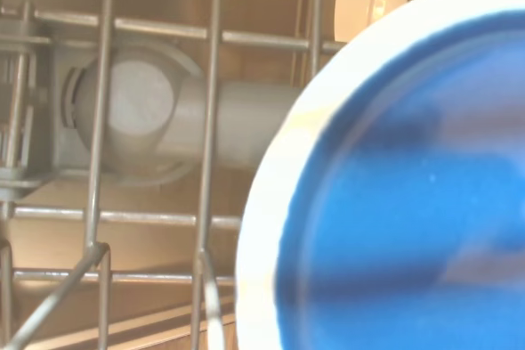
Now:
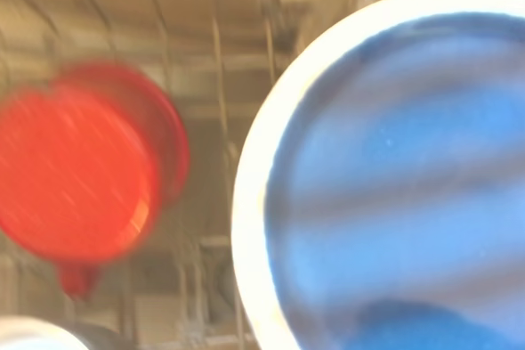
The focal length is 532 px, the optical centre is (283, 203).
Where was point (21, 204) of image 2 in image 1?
out of view
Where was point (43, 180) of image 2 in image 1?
out of view
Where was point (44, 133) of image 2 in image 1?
out of view
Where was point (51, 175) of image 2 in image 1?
out of view
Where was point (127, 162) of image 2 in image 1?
out of view
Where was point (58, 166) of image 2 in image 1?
out of view
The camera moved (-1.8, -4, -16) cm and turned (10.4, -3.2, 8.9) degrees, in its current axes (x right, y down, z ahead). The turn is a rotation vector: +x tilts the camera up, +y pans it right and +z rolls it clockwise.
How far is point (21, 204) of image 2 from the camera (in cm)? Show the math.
In image 1: out of view, so can't triangulate
Depth ≈ 24.4 cm
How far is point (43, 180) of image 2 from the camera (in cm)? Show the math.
In image 1: out of view, so can't triangulate
Depth ≈ 24.3 cm
